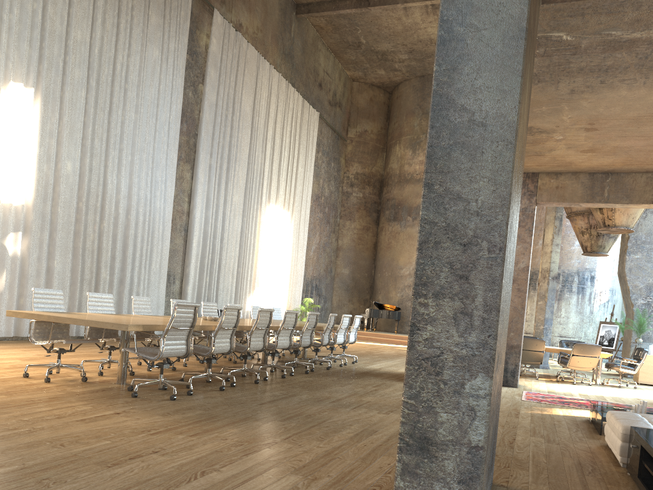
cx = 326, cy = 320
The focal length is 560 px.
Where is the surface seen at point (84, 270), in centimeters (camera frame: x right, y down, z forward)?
(-489, -101, 1133)

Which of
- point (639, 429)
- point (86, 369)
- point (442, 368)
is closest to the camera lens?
point (442, 368)

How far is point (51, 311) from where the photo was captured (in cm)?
657

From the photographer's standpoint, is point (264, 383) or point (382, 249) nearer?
point (264, 383)

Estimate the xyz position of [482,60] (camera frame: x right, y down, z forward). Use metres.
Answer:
(0.79, -1.31, 2.82)

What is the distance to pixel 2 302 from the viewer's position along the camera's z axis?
9.64 metres

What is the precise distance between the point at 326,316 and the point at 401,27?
11869 mm

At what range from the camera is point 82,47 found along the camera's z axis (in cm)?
1078

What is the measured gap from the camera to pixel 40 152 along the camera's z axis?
1005 centimetres

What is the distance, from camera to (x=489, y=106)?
111 inches

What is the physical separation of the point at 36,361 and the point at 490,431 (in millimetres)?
6785

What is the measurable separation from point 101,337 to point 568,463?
569 centimetres

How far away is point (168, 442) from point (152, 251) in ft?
32.6

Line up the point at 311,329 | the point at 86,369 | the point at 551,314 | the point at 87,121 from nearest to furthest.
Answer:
1. the point at 86,369
2. the point at 311,329
3. the point at 87,121
4. the point at 551,314

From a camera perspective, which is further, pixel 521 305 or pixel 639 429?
pixel 521 305

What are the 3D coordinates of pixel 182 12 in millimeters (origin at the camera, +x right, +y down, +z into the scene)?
(-3473, -7411, 13475)

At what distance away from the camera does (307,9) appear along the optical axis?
19354 millimetres

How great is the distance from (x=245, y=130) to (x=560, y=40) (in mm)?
12684

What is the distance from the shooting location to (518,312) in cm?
1003

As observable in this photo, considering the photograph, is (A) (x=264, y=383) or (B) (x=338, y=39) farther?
(B) (x=338, y=39)

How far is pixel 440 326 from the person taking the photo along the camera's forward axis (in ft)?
9.44

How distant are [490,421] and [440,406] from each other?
26 centimetres

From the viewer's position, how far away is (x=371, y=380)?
912 centimetres
